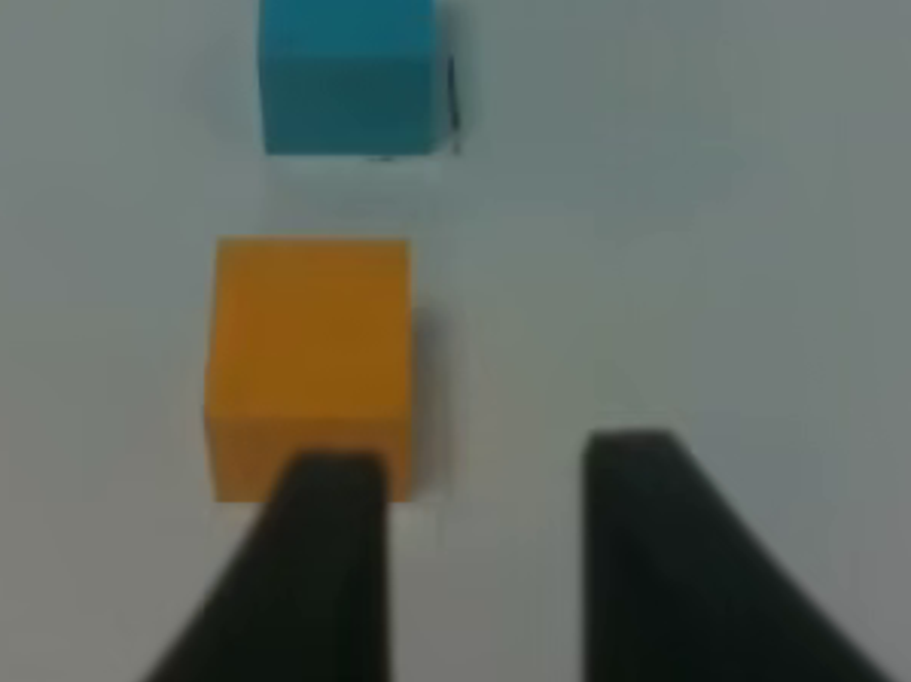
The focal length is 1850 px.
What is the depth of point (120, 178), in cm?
43.7
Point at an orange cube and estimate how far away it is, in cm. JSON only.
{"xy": [315, 315], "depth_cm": 37.2}
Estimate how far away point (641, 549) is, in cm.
9.9
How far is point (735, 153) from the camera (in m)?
0.447
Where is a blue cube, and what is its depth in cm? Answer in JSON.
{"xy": [348, 47], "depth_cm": 41.5}
